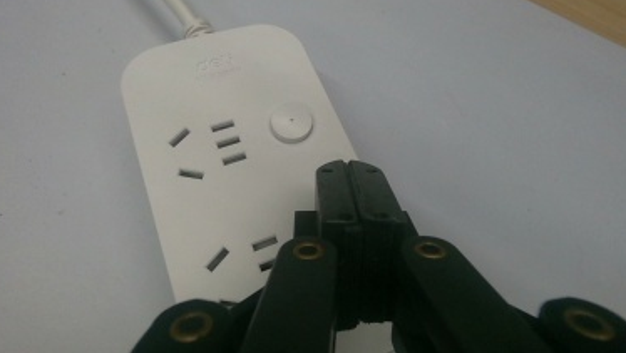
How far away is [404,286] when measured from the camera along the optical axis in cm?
7.0

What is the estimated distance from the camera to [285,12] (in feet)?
0.585

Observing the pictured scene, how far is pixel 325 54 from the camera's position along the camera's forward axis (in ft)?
0.566

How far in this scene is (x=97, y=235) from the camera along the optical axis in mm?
130

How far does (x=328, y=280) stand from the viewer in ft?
0.209

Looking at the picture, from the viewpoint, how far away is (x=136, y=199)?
5.36 inches

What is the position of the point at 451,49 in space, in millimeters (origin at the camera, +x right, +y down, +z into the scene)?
(71, -65, 186)

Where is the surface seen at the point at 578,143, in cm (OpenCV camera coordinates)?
(12.7, -1.6, 17.6)

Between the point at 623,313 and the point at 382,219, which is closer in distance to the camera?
the point at 382,219

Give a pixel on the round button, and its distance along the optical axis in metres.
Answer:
(292, 124), 0.119 metres

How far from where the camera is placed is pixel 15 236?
12.6 centimetres

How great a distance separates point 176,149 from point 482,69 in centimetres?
15.4

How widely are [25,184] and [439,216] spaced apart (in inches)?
6.33

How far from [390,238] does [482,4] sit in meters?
0.185

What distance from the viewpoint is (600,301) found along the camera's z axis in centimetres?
14.8

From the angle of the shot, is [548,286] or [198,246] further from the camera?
[548,286]

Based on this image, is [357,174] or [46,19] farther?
[46,19]

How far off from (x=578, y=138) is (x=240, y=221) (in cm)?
16.8
